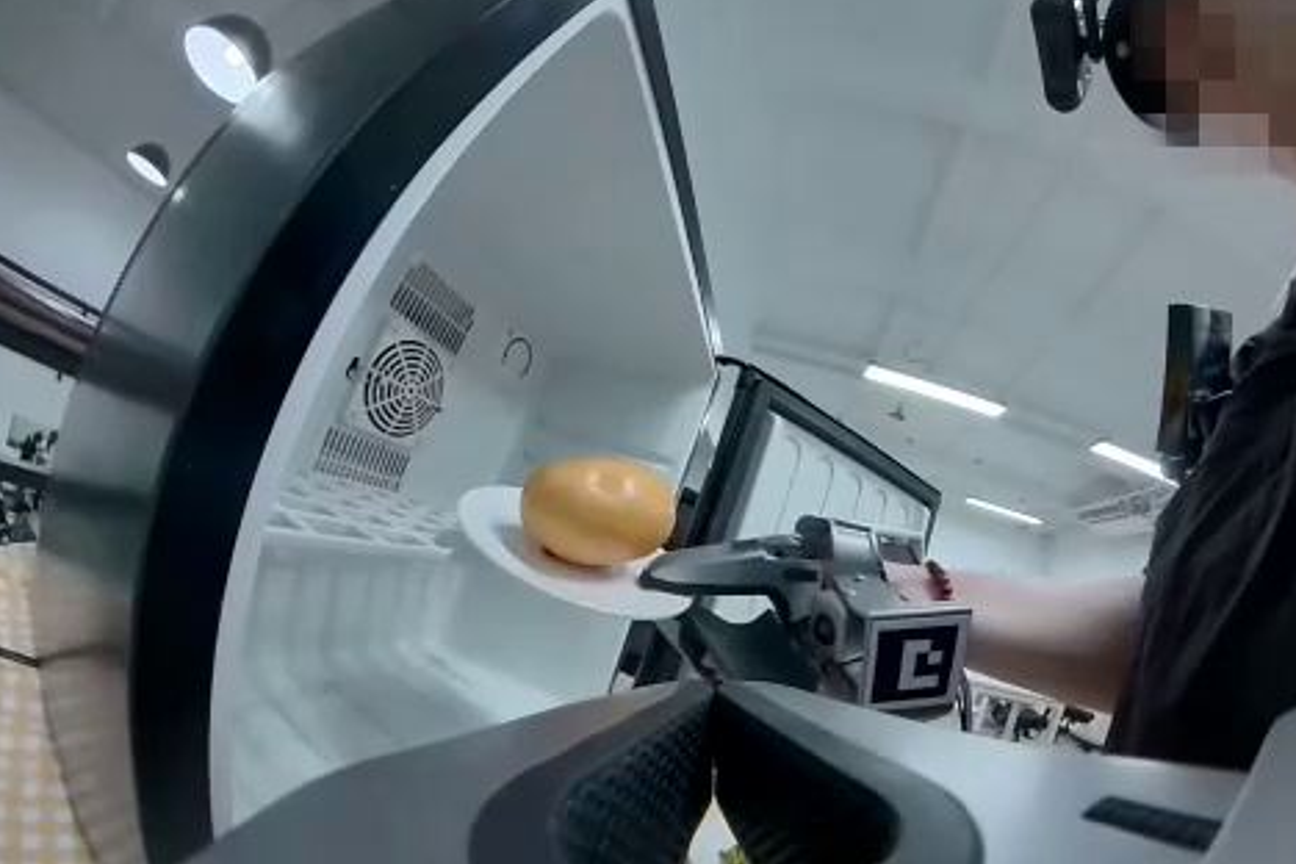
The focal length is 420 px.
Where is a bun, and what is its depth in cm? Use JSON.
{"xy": [596, 508], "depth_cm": 22.6}
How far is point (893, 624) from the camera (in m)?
0.178
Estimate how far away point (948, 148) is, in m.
2.016
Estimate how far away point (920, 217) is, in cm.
255.5
